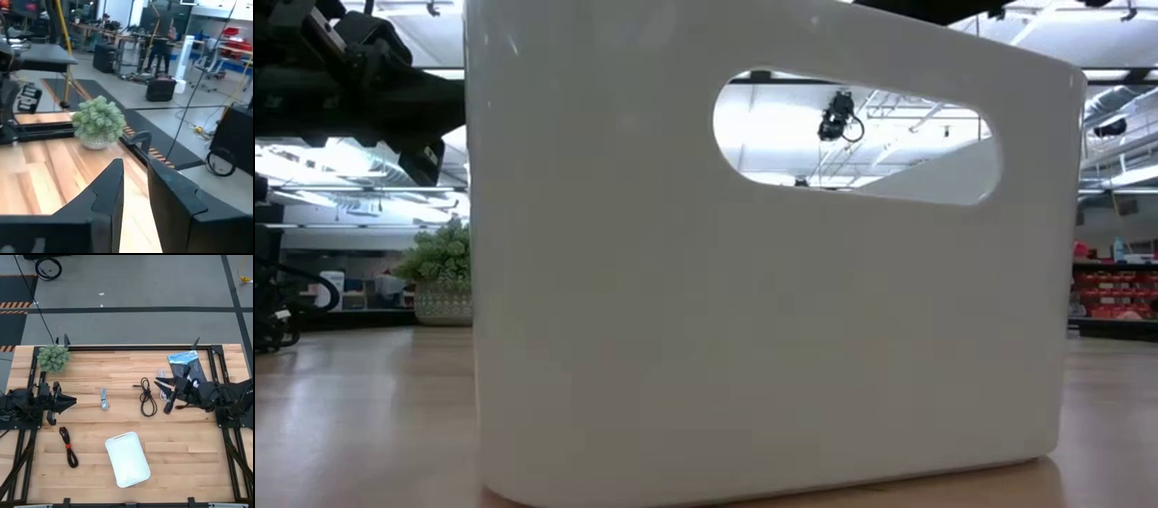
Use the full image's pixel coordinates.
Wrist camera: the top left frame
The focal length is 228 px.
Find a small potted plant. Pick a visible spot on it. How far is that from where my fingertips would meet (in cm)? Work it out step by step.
Where the fingertips would meet: at (138, 166), depth: about 10.9 cm
Small potted plant: at (98, 123), depth: about 58.1 cm
Ahead = object depth - fingertip depth = 58.1 - 10.9 = 47.2 cm
Right of the fingertips: about -5.7 cm
Down from the fingertips: about -3.0 cm
Straight-line distance = sqrt(ahead^2 + right^2 + down^2) = sqrt(47.2^2 + (-5.7)^2 + (-3.0)^2) = 47.6 cm
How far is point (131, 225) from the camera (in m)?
0.449
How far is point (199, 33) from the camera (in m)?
5.080
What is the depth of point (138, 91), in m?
4.046
